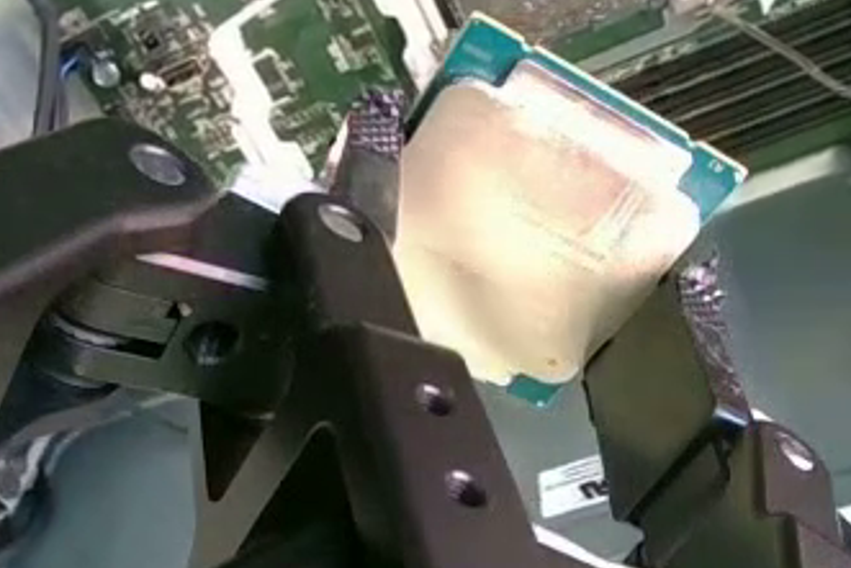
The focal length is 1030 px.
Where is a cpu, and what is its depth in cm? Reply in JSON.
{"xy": [551, 212], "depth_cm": 14.2}
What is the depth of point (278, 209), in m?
0.117
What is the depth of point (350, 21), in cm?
30.1
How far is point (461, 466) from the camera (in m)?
0.081
